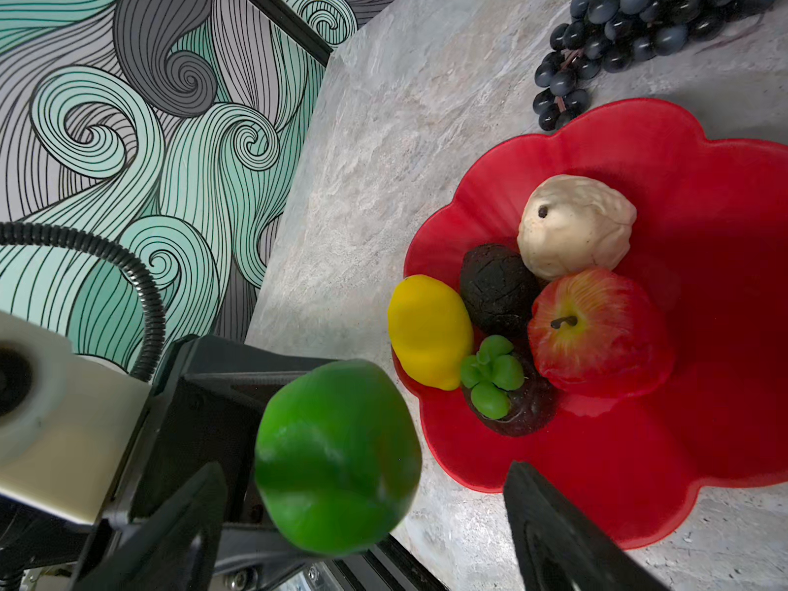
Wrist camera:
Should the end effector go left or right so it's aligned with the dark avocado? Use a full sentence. To line up with the dark avocado, the gripper must shift right.
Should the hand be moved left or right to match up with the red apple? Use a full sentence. The lateral correction needed for the red apple is to the right.
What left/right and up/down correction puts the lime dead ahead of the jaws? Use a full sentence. Before approaching the lime, the arm must first move 0.005 m left and 0.020 m up.
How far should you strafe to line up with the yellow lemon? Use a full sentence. The arm's lateral step to align the jaws with the yellow lemon is 0.052 m right.
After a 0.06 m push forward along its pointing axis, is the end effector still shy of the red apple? Yes.
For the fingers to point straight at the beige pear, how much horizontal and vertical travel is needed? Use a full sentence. The end effector points straight at the beige pear after shifting 0.123 m right and 0.031 m up.
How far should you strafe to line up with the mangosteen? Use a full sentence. The arm's lateral step to align the jaws with the mangosteen is 0.097 m right.
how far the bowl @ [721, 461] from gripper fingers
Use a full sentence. Measured from the fingertips, the bowl is 0.172 m away.
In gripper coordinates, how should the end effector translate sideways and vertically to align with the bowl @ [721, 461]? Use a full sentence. Aligning the claw with the bowl @ [721, 461] in the gripper's own frame takes 0.162 m right and 0.042 m down.
